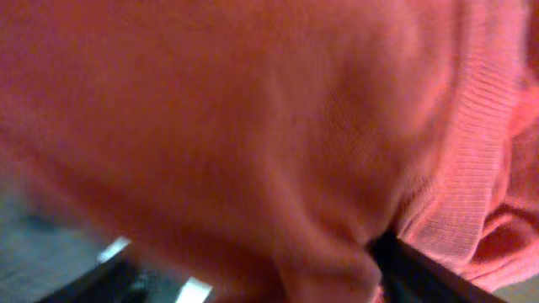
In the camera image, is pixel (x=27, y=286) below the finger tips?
yes
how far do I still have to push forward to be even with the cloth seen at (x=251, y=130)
12 millimetres
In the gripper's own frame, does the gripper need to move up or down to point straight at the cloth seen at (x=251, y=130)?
up
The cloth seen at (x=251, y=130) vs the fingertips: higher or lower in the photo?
higher
